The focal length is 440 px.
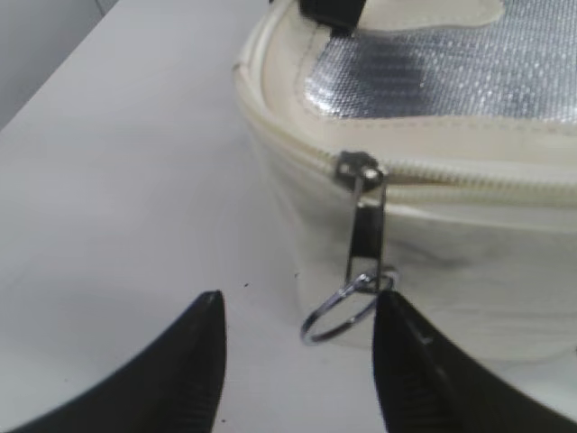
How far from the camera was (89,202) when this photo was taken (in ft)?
0.921

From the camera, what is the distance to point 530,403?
7.0 centimetres

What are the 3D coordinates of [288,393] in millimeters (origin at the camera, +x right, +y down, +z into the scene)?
(0, 89, 206)

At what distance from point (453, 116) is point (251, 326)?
0.155 m

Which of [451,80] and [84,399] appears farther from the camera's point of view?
[451,80]

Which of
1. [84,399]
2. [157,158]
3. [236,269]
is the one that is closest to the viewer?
[84,399]

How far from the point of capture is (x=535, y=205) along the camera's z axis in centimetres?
9.7

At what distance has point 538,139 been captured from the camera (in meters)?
0.103

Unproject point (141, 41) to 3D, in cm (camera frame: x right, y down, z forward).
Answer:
(-12.0, -13.2, 36.6)

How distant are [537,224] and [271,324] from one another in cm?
15.1

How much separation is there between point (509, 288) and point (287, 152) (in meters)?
0.079

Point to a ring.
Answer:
(347, 308)

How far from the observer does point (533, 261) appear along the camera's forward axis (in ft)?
0.374

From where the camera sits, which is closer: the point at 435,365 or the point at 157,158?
the point at 435,365

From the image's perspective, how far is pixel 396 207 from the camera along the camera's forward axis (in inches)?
4.18

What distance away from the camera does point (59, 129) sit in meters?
0.320

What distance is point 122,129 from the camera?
0.313 m
